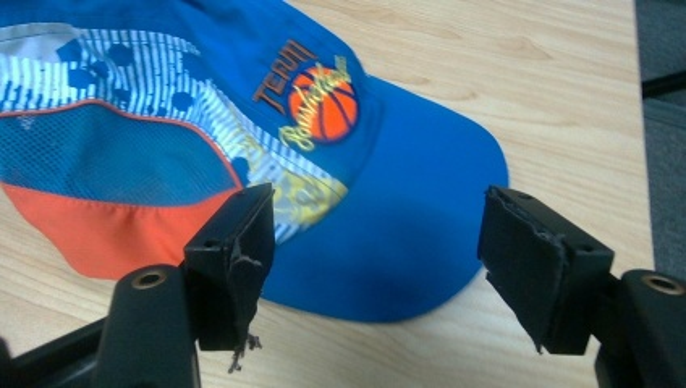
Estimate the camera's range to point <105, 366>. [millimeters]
Looks like 49 mm.

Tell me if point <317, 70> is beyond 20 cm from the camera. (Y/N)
N.

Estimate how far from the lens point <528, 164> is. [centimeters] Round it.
That's 21 cm.

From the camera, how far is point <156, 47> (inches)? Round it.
Depth: 7 in.

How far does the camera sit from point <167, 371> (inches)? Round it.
Around 2 in.

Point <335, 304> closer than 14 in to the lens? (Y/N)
Y.

